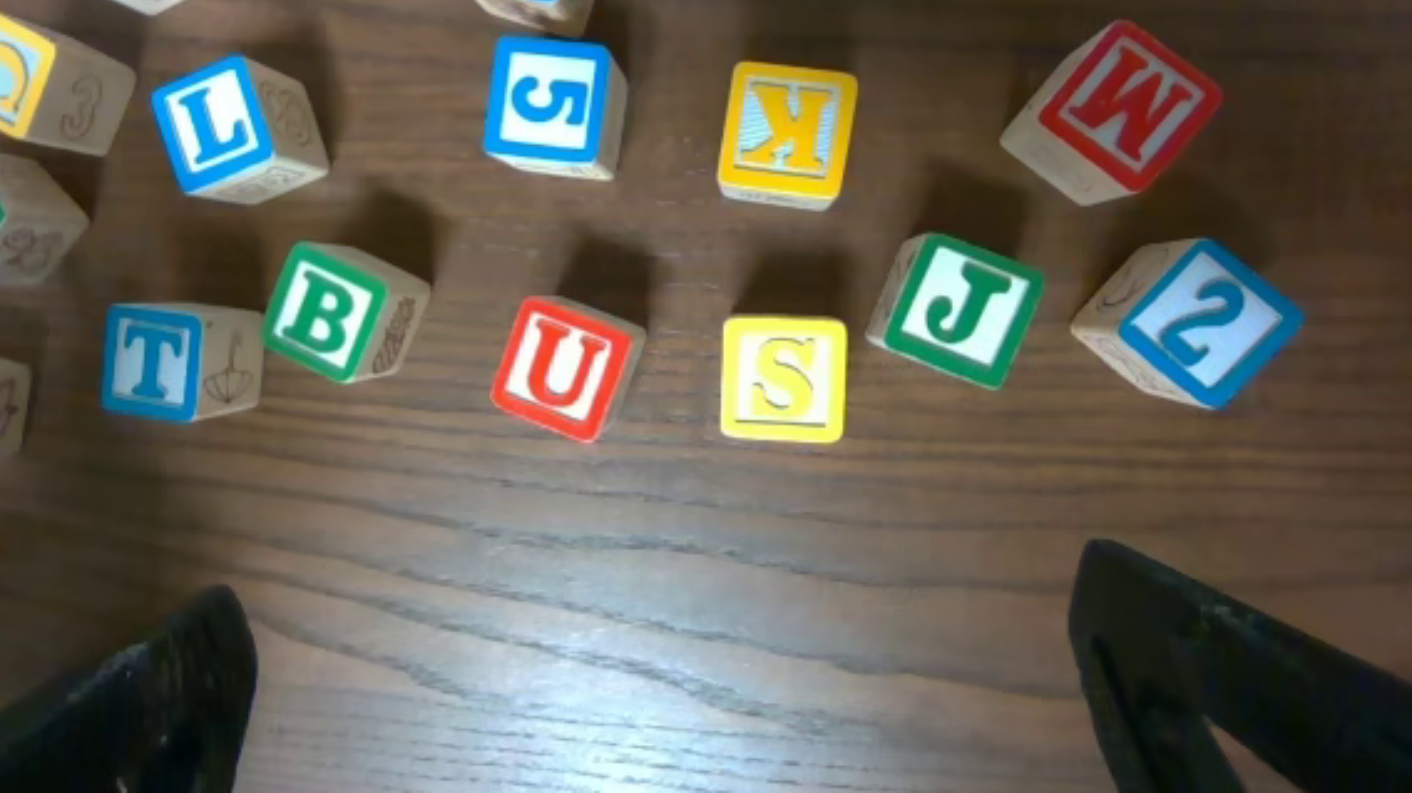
sensor-to-yellow cube at (784, 354) distance:
19.8 cm.
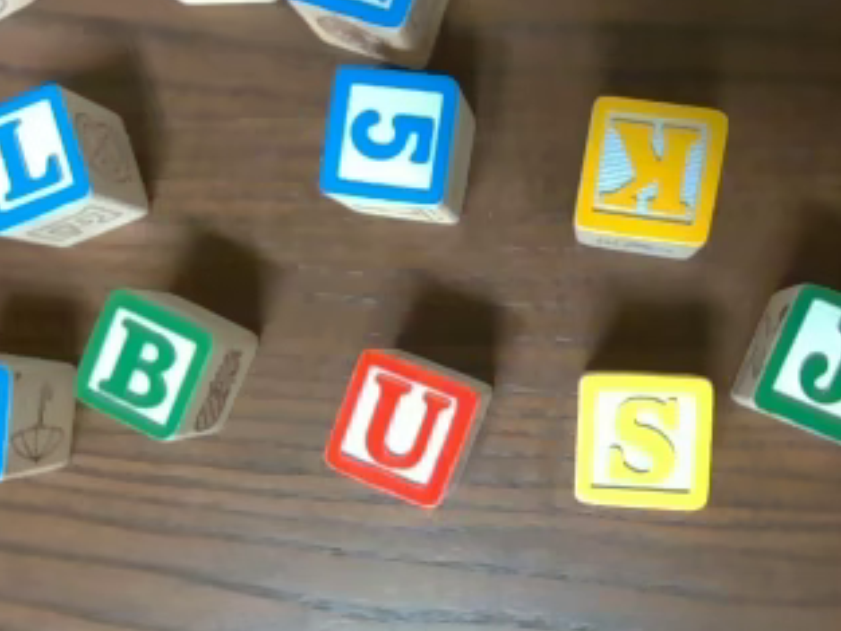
sensor-to-green-topped cube at (167, 355) distance:
21.3 cm.
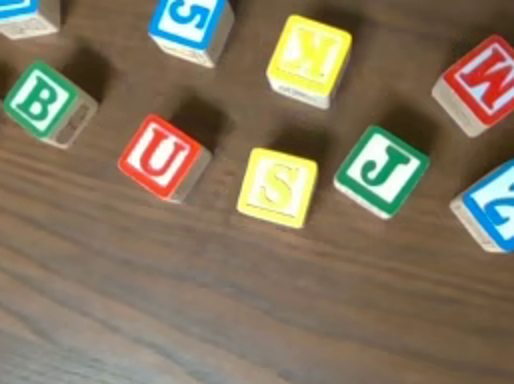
sensor-to-yellow-topped end cube at (279, 189) distance:
28.7 cm.
